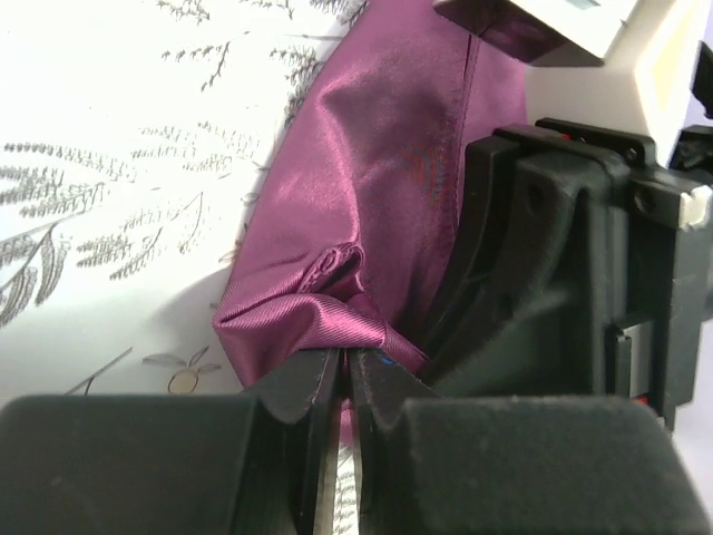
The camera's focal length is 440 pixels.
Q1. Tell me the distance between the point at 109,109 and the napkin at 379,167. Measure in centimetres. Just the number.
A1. 9.2

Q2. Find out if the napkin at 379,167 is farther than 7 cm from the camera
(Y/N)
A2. Y

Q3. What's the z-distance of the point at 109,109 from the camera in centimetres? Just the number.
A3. 10.5

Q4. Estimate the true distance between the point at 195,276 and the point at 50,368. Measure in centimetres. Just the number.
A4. 4.1

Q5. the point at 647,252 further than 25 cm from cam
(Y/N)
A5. N

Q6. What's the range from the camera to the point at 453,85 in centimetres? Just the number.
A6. 18.3

